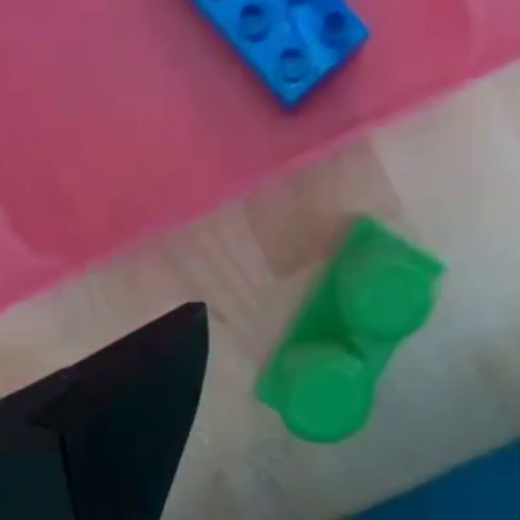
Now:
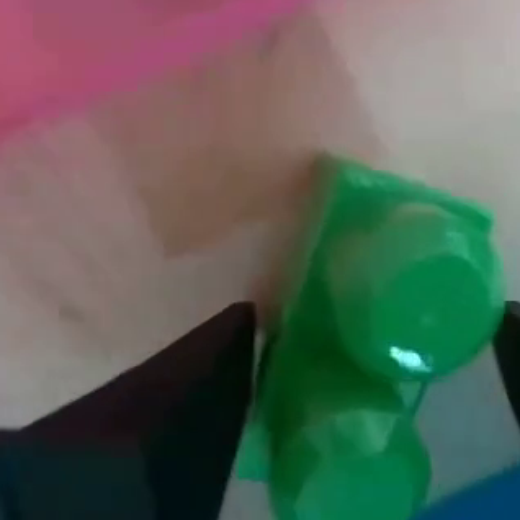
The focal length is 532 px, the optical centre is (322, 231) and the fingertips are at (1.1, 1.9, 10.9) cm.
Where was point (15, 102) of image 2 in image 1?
[202, 194]
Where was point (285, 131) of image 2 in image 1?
[343, 205]
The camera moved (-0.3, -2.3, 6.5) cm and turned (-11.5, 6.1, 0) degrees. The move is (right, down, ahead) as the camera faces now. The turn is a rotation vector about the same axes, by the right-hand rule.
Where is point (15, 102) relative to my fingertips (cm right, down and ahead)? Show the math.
Match in image 1: (202, 194)
Lens distortion: small
Without the rotation = (202, 194) rotated by (11.5, -6.1, 0) degrees = (135, 81)
Parallax in x = 135 - 15 = 120 px
Pixels from centre = 135 - 322 = -187 px
Depth = (focal length * move right - pixels from centre * move ahead) / parallax = (532 * (-0.3) - (-187) * 6.5) / 120 = (-159.6 - (-1215.5)) / 120 = 1055.9 / 120 = 8.8 cm
Right of the camera = (x - centre x) * depth / focal length = (15 - 322) * 8.8 / 532 = -5.1 cm
Down from the camera = (y - centre y) * depth / focal length = (102 - 231) * 8.8 / 532 = -2.1 cm
Offset = (right, down, depth) - fingertips = (-5.1, -2.1, 8.8) - (1.1, 1.9, 10.9) = (-6.2, -4.0, -2.1) cm
Between the fingers? no
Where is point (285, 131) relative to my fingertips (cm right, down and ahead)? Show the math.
Match in image 1: (343, 205)
Lens distortion: small
Without the rotation = (343, 205) rotated by (11.5, -6.1, 0) degrees = (286, 95)
Parallax in y = 95 - 131 = -36 px
Pixels from centre = 95 - 231 = -136 px
Depth = (focal length * move down - pixels from centre * move ahead) / parallax = (532 * (-2.3) - (-136) * 6.5) / (-36) = (-1223.6 - (-884)) / (-36) = -339.6 / (-36) = 9.4 cm
Right of the camera = (x - centre x) * depth / focal length = (285 - 322) * 9.4 / 532 = -0.7 cm
Down from the camera = (y - centre y) * depth / focal length = (131 - 231) * 9.4 / 532 = -1.8 cm
Offset = (right, down, depth) - fingertips = (-0.7, -1.8, 9.4) - (1.1, 1.9, 10.9) = (-1.8, -3.7, -1.5) cm
Between the fingers? no
